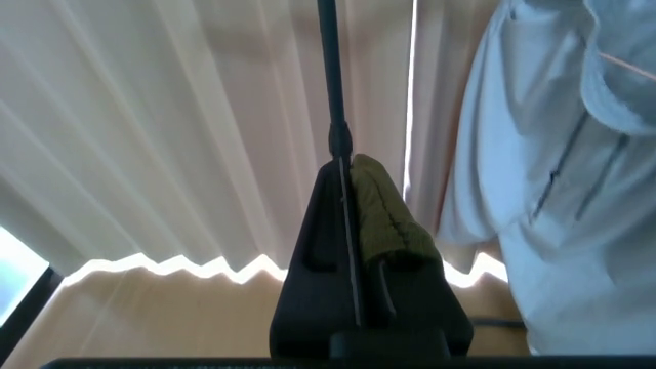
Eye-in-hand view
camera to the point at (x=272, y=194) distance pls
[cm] From the lens, the point at (x=272, y=194) is about 95cm away.
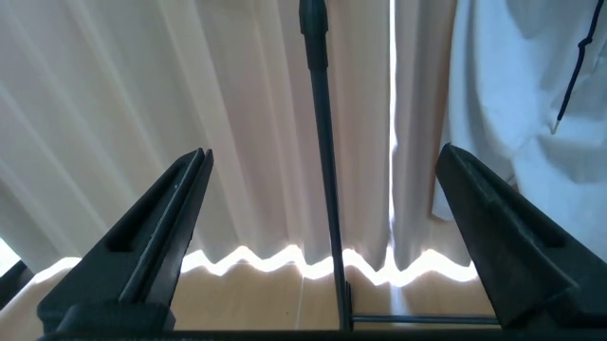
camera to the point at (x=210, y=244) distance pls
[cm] From the lens, the point at (x=210, y=244) is about 102cm away.
